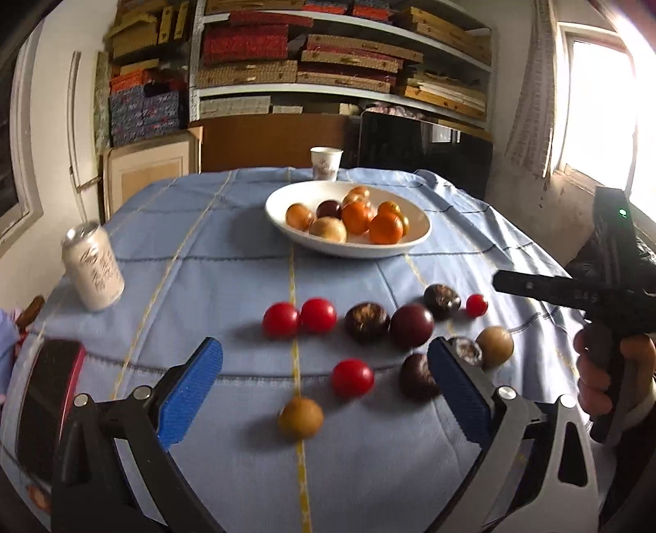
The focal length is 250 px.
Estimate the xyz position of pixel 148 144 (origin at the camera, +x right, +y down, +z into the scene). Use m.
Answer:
(-0.972, -0.699, 1.013)

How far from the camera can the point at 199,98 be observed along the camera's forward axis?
3.295 feet

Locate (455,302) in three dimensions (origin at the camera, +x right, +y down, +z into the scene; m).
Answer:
(0.137, 0.034, 0.238)

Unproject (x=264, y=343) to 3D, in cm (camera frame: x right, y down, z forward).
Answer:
(-5.1, 6.3, 20.6)

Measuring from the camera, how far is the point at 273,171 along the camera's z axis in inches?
24.31

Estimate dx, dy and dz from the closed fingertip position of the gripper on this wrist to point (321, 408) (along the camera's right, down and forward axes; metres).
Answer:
(-0.002, 0.064, 0.030)

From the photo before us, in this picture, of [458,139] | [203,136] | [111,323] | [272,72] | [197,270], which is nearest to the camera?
[111,323]

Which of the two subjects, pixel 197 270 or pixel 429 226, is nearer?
pixel 197 270

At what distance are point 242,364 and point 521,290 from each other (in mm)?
233

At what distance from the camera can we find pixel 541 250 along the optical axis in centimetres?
37.7

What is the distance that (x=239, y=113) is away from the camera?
1.123 metres

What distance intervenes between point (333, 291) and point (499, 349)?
0.179m

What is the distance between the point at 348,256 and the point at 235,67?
129.6 cm

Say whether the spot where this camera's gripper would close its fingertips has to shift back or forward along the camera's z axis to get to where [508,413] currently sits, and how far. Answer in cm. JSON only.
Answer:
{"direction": "back", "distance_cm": 7.9}

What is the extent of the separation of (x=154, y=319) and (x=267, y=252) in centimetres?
16.3

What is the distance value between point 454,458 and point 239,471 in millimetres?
143

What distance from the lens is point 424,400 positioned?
0.165 m

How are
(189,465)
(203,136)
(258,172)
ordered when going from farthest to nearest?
(203,136), (258,172), (189,465)

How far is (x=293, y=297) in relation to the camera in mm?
255

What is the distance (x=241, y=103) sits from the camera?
1.096 metres

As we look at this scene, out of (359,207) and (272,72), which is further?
(272,72)

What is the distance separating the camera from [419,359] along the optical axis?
0.589 feet

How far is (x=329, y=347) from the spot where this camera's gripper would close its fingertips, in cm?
8.5

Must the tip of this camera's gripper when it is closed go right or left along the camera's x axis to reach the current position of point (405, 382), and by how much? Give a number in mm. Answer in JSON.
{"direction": "right", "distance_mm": 61}

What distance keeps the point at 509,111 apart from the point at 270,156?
1587 mm

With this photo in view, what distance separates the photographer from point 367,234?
35.9 cm

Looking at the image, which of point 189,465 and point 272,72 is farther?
point 272,72
